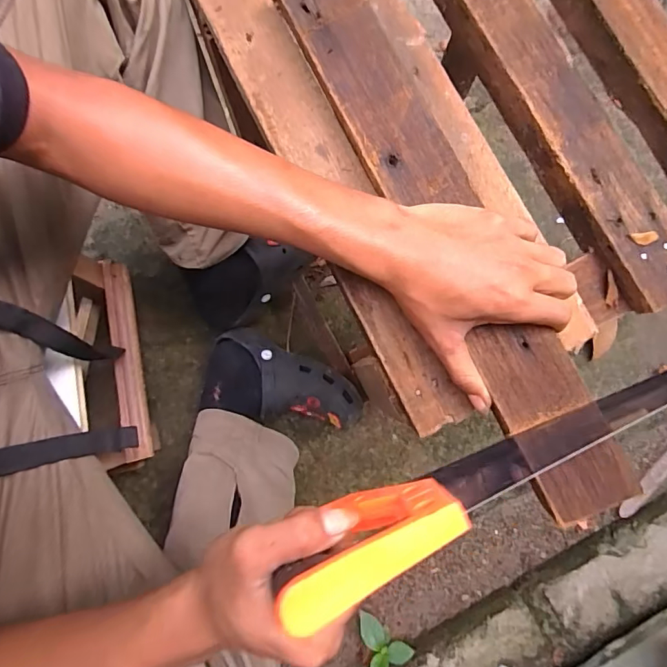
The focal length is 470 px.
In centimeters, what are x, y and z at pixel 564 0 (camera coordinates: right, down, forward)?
(22.0, -31.8, 41.2)

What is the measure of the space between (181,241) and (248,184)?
30.5 centimetres

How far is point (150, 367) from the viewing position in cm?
78.3

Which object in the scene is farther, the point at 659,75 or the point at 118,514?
the point at 118,514

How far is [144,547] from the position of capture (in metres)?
0.487

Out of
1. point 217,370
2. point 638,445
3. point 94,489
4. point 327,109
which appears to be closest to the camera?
point 327,109

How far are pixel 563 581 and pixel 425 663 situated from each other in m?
0.227

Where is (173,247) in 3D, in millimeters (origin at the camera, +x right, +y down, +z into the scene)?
(-202, -110, 573)

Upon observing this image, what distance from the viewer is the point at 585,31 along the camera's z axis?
16.30 inches

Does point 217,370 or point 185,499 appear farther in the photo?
point 217,370

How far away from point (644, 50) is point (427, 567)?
742 mm

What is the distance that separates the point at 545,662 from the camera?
27.62 inches

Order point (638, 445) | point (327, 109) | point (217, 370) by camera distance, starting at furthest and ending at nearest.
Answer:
point (638, 445), point (217, 370), point (327, 109)

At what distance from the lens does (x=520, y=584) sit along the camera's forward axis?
0.763 meters

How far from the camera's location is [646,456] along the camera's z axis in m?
0.808

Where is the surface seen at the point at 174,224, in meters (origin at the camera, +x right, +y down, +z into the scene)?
(-0.189, -0.132, 0.538)

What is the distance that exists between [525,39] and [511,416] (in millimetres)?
323

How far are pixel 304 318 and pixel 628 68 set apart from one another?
550mm

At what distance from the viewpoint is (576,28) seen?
41.7cm

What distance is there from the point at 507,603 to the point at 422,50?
0.752 meters

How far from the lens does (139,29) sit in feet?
1.241

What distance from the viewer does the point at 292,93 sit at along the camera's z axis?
372mm

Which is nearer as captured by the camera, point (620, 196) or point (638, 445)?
point (620, 196)
